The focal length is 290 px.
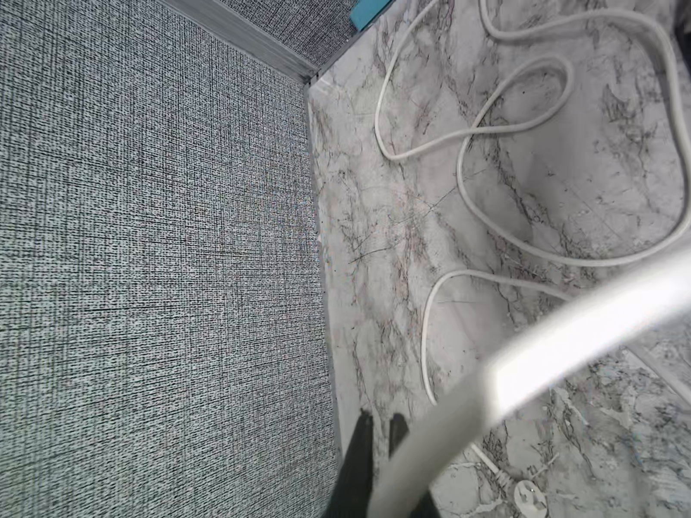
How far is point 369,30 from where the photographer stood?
53.1 centimetres

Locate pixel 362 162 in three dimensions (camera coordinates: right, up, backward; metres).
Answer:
(0.034, 0.164, -0.529)

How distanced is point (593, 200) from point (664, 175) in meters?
0.056

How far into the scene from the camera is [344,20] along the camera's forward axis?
598 millimetres

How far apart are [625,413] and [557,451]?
80mm

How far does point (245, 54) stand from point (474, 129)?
49.5cm

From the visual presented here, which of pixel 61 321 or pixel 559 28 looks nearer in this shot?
pixel 559 28

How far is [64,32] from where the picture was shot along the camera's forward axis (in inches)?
17.07

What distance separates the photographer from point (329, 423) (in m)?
0.588

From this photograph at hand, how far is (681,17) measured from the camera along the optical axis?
88mm

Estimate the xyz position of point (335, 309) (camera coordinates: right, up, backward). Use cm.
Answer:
(-1.5, -9.2, -56.1)

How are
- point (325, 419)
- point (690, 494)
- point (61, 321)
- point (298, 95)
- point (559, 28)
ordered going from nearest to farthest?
point (690, 494) → point (559, 28) → point (61, 321) → point (325, 419) → point (298, 95)

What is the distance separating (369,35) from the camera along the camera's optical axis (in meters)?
0.528

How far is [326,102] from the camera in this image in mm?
610

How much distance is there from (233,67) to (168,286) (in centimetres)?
40.9

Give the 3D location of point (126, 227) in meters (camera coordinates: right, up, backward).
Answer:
(-0.304, 0.041, -0.443)

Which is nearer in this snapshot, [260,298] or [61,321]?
[61,321]

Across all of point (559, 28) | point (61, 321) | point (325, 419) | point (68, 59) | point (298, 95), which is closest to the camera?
point (559, 28)

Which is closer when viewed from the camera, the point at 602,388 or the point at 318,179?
the point at 602,388

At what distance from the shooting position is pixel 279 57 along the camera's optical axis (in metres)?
0.651

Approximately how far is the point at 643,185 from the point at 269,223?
21.50 inches

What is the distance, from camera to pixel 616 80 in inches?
10.75

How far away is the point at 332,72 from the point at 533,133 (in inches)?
16.81
